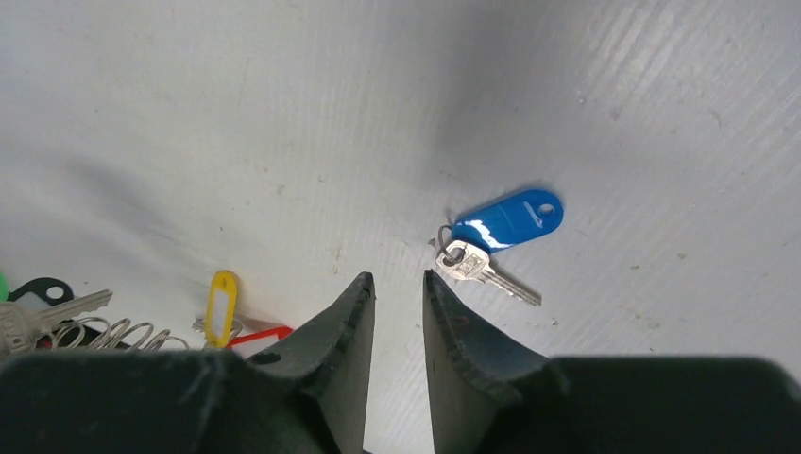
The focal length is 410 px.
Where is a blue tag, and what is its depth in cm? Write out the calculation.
Position in the image: (519, 218)
Edges: (458, 240), (560, 203)
Apparent size = √((560 - 458)² + (240 - 203)²) = 109 px
Actual size ≈ 4.6 cm
Distance from the camera = focal length × actual size / apparent size = 410 × 4.6 / 109 = 17.3 cm
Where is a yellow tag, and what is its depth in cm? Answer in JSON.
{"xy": [221, 306], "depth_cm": 25.4}
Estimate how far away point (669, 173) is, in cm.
14.1
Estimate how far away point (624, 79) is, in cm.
12.8
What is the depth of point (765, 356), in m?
0.170
